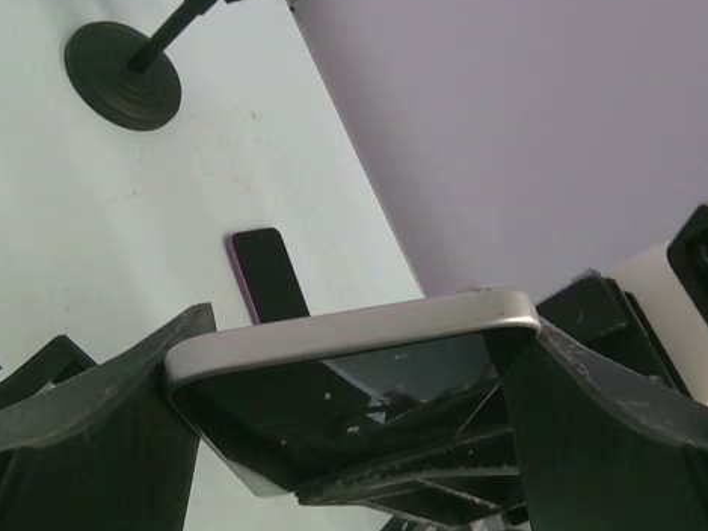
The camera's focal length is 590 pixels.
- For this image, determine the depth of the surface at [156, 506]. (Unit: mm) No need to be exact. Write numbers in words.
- One hundred ten millimetres
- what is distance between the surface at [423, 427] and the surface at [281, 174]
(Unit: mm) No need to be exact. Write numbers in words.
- Five hundred fifty-five millimetres
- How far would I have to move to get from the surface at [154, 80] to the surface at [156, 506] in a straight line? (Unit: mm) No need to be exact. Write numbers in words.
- Five hundred thirty-three millimetres
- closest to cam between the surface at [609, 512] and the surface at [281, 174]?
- The surface at [609, 512]
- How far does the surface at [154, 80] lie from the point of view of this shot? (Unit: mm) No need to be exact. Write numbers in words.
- Five hundred sixty-six millimetres
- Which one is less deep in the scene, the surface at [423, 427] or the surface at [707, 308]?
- The surface at [423, 427]
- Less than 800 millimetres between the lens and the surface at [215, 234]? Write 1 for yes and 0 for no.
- 1
